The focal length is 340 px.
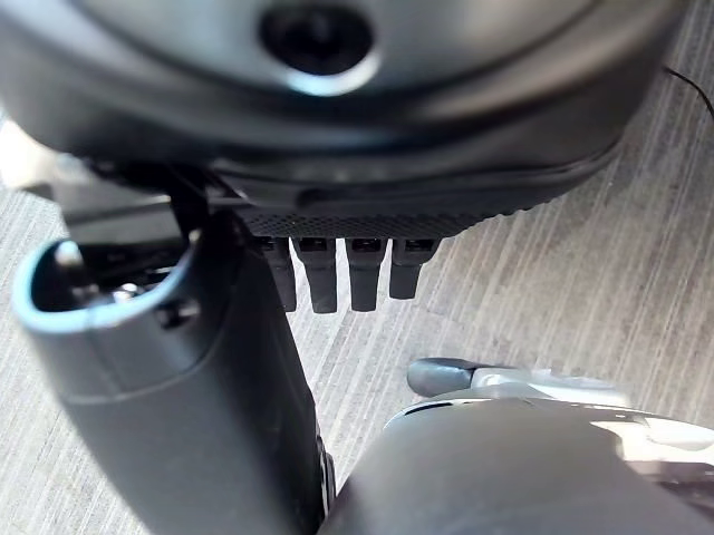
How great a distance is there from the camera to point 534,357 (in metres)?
0.575

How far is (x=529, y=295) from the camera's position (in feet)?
1.947

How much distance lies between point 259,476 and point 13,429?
34.04 inches

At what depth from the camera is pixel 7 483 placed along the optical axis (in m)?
0.603

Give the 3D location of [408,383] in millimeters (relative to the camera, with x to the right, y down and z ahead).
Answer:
(93, 185, 595)

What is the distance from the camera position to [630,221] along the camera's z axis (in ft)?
1.933

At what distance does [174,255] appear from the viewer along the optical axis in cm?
5.4

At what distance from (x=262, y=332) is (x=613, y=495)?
0.072 metres

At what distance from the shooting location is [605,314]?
0.571 meters

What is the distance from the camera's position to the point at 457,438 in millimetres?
86

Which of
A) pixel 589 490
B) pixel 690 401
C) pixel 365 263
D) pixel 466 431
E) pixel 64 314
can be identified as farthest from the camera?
pixel 690 401

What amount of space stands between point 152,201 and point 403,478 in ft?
0.260

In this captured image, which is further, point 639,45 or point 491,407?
point 491,407

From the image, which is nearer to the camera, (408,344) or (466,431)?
(466,431)

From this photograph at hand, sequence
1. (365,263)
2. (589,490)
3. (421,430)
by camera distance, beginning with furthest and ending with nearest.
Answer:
(365,263) → (421,430) → (589,490)

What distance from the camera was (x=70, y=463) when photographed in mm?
583

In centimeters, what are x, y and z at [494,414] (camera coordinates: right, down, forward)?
(3.9, 3.8, 9.4)

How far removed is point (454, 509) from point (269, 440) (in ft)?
0.123

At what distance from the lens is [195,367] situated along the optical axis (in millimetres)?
48

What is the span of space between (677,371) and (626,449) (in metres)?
0.643

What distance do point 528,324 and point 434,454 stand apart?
57.5cm

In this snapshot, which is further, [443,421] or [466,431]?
[443,421]

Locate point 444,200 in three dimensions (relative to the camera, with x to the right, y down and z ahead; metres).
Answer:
(0.017, -0.016, 0.066)
